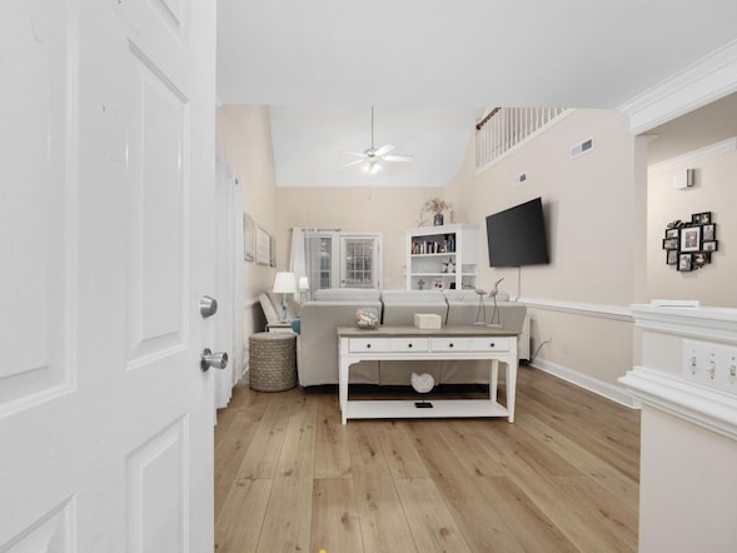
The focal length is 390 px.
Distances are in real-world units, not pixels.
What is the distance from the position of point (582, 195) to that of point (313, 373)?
3.08 meters

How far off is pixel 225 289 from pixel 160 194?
8.51 feet

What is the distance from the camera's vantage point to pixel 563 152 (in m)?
4.05

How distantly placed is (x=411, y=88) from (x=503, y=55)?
72 cm

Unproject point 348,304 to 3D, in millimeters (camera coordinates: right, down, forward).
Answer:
(-170, 241, 3316)

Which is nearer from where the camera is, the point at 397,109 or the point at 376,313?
the point at 376,313

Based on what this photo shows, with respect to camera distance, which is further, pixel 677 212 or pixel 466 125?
pixel 466 125

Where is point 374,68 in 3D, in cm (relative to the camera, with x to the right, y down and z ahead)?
(4, -145, 269)

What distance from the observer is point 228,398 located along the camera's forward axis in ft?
10.4

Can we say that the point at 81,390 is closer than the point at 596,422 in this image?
Yes

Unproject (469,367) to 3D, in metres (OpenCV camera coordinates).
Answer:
(0.90, 0.81, 3.43)

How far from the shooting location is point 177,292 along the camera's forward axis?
832 mm

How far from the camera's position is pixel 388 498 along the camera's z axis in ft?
6.08

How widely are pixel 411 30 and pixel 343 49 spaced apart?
0.46 m

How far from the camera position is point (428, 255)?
700 cm

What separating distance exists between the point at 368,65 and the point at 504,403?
2.81 meters

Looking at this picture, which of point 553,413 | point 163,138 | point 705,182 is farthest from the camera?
point 705,182

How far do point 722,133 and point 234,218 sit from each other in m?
4.21

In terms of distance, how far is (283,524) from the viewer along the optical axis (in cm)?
166

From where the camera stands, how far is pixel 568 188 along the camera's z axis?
3954 millimetres

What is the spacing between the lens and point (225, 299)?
3.23 metres

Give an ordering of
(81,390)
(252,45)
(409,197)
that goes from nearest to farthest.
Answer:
1. (81,390)
2. (252,45)
3. (409,197)

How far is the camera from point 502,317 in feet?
11.1
